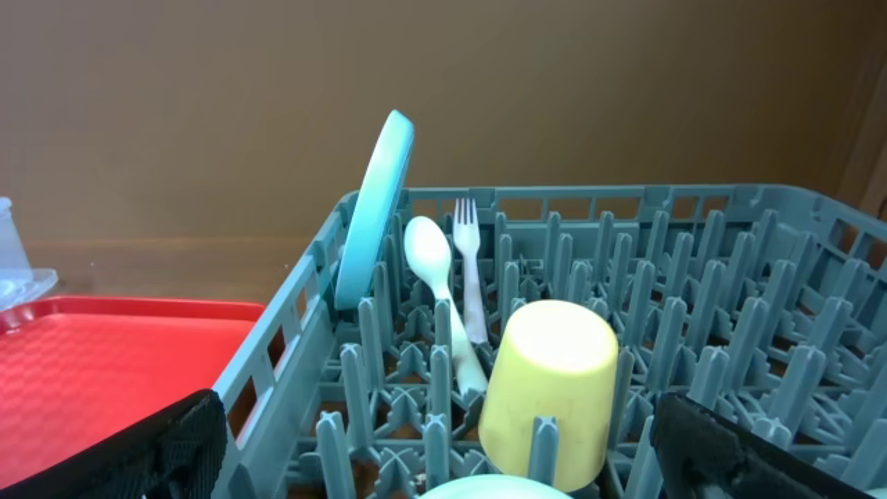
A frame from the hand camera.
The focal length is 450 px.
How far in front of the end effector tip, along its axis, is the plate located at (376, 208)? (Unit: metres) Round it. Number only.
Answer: 0.23
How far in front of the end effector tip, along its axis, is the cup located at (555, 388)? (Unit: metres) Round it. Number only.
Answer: 0.10
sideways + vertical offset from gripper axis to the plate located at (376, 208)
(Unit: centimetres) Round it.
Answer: left 5 / down 4
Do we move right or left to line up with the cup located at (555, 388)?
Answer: right
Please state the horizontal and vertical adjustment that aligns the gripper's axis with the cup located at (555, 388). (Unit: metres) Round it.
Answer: right 0.06 / down 0.08
